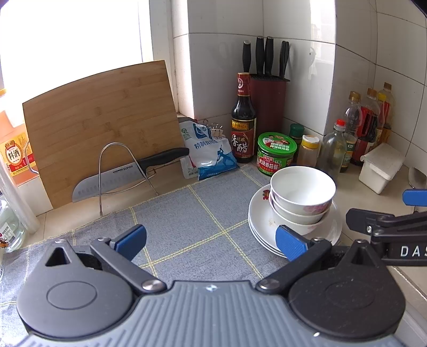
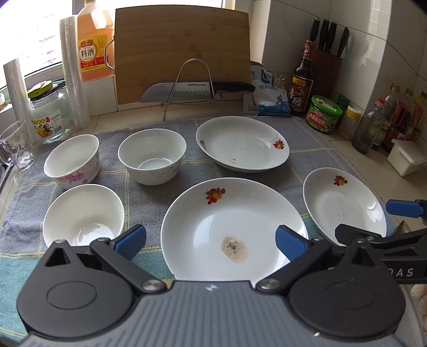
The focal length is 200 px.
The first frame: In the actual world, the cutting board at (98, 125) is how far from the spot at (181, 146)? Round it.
~20 cm
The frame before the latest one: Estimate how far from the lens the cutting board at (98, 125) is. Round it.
~36 cm
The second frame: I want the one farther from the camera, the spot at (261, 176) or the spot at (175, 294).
The spot at (261, 176)
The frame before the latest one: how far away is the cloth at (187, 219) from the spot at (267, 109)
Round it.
~35 cm
